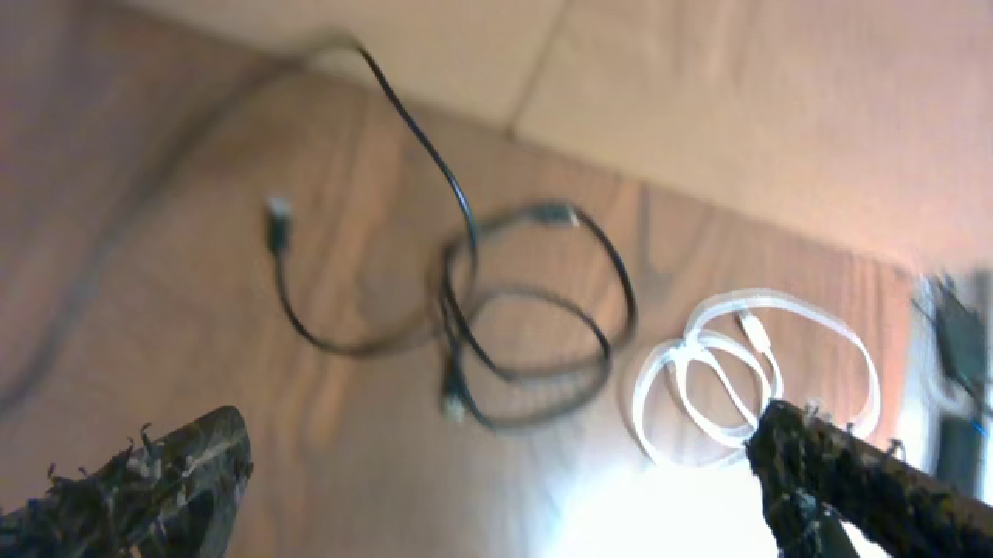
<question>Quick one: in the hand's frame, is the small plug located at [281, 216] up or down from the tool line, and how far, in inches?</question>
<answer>Down: 1.8 inches.</answer>
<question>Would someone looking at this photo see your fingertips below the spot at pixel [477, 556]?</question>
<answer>No.</answer>
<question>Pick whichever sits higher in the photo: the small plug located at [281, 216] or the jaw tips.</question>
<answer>The small plug located at [281, 216].</answer>
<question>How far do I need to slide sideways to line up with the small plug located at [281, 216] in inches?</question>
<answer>Left: 6.3 inches.</answer>
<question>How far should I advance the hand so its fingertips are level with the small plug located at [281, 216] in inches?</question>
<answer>Roughly 11.4 inches.</answer>
